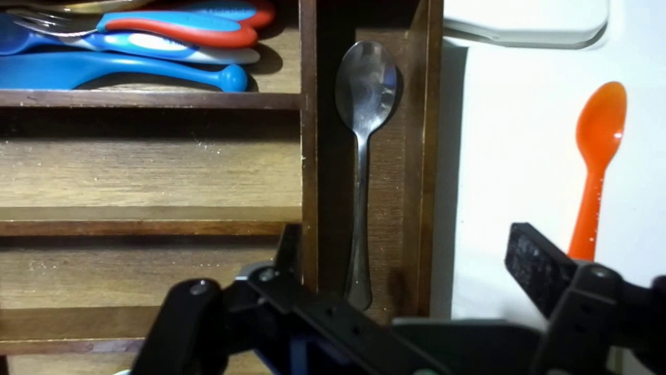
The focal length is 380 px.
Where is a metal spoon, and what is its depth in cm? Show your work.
Location: (366, 86)
Opposite edges: (367, 40), (367, 308)
Size in pixels = 308 − 40 = 268 px
Real size ≈ 18.2 cm
Distance = focal length × real size ÷ size in pixels = 380 × 18.2 ÷ 268 = 25.8 cm
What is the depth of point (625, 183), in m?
0.28
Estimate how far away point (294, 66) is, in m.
0.25
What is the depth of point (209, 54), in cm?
22.9
